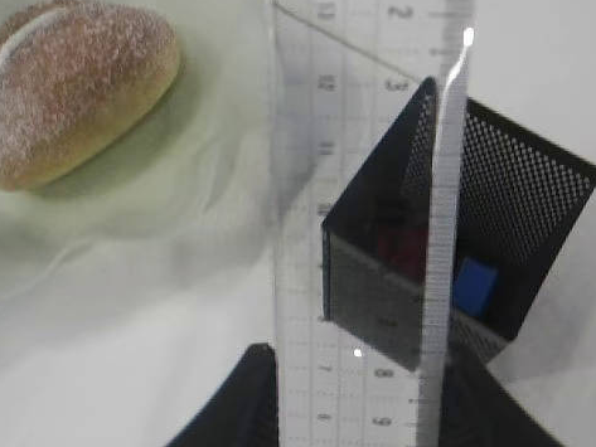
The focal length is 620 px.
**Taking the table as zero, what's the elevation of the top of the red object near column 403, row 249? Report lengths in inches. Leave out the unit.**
8

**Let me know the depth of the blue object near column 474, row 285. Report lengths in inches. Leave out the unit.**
11

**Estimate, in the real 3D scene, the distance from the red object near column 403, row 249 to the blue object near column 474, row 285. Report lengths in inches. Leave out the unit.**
7

